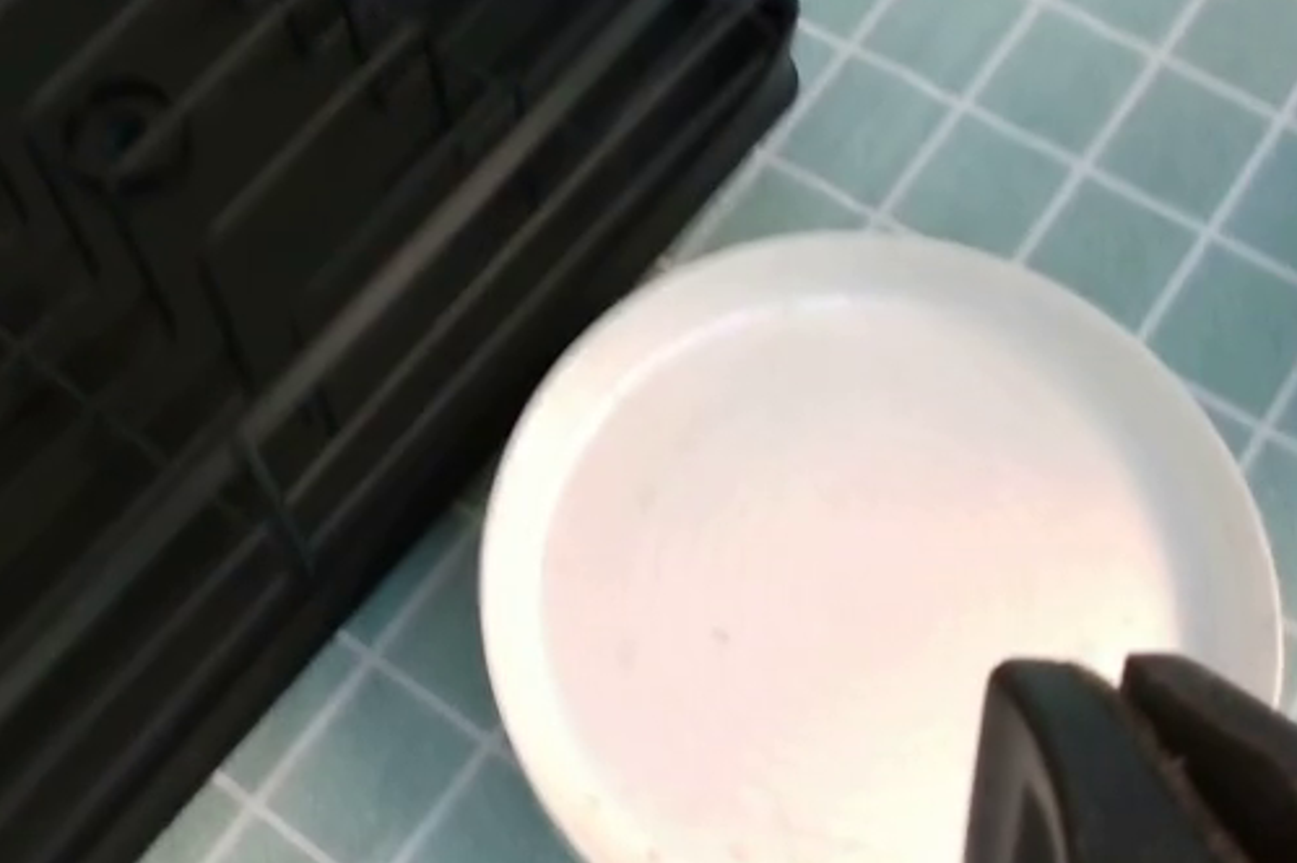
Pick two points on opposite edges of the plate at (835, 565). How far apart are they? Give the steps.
True span ~ 19.1 cm
Edges: (572, 847), (1126, 335)
Apparent span = sqrt((1126 - 572)**2 + (847 - 335)**2) = 754 px
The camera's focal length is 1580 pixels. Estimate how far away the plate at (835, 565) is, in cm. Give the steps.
Distance from the camera = focal length * true span / apparent span = 1580 * 19.1 / 754 = 40.0 cm
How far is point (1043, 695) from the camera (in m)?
0.106
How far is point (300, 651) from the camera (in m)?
0.408
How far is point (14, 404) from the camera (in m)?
0.453
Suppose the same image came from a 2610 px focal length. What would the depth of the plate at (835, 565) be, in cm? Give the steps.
Distance from the camera = focal length * true span / apparent span = 2610 * 19.1 / 754 = 66.1 cm
